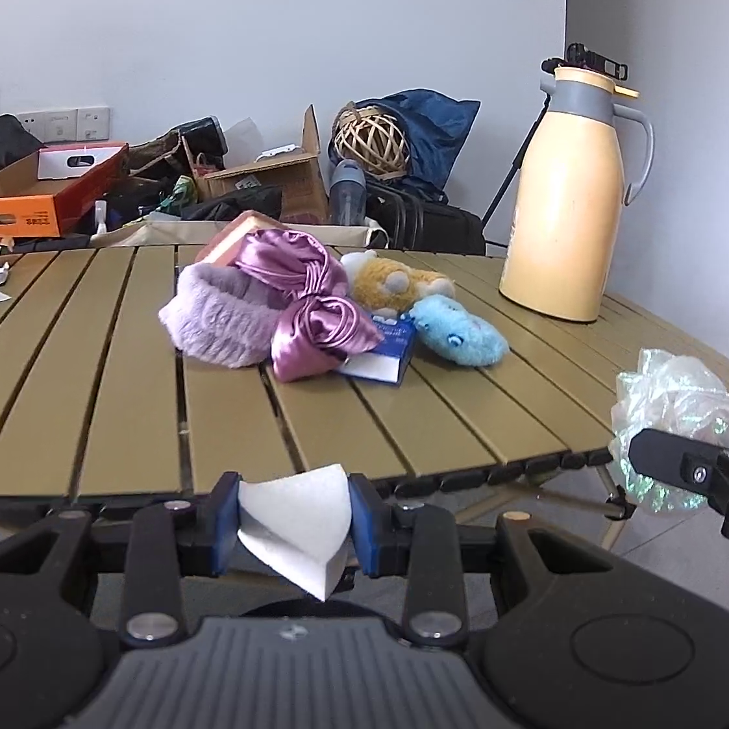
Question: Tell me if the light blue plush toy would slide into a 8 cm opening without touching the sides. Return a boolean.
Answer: true

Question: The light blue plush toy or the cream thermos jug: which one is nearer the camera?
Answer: It's the light blue plush toy.

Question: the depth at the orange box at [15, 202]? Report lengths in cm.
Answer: It's 65.2 cm away.

